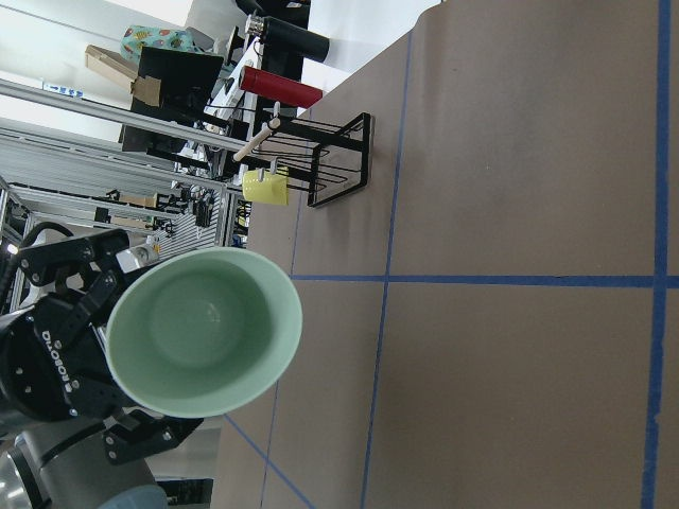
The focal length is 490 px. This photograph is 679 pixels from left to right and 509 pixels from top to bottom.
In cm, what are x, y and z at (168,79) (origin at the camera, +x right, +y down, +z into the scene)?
(-71.3, -72.2, 203.1)

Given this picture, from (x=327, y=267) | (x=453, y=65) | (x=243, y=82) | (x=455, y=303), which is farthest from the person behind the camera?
(x=243, y=82)

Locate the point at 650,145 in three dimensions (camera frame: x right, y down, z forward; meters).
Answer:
(0.257, -0.089, 0.404)

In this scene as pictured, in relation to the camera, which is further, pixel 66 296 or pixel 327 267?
pixel 327 267

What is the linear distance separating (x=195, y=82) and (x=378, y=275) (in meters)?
1.665

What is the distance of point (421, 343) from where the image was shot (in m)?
0.641

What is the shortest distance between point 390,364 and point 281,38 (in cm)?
100.0

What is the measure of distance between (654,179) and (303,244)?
2.433 ft

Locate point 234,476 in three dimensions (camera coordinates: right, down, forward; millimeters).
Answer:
(-269, 575, 1255)

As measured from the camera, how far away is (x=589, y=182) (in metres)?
0.451

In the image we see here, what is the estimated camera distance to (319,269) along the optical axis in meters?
0.965

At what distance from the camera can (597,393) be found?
16.31 inches

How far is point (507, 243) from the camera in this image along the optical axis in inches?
20.88

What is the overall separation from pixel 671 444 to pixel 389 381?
0.381 meters

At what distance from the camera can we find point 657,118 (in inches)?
15.81

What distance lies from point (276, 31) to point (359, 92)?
535 millimetres

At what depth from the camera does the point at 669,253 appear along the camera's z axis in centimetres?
37.8

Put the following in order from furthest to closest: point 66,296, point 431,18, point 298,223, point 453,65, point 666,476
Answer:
point 298,223
point 431,18
point 453,65
point 666,476
point 66,296

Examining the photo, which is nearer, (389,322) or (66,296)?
(66,296)

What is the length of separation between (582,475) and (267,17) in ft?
4.216

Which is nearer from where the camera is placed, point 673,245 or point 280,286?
point 280,286

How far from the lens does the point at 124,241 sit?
27.4 centimetres

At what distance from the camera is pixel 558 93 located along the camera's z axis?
49.7cm
